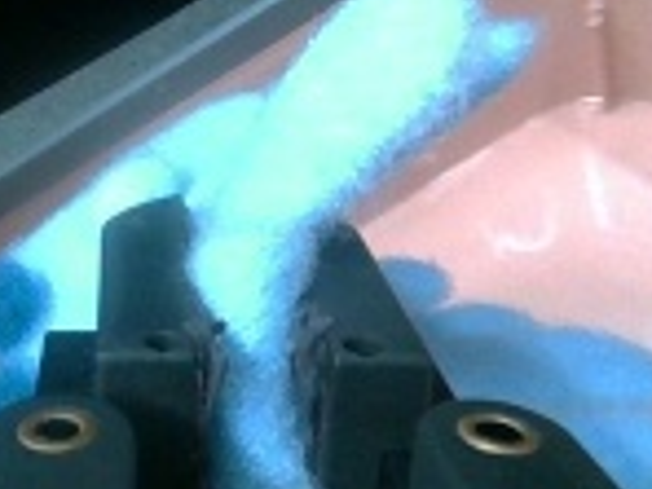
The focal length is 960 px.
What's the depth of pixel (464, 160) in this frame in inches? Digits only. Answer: 12.2
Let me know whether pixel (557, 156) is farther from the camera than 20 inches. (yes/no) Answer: no
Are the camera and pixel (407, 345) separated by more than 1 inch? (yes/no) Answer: yes
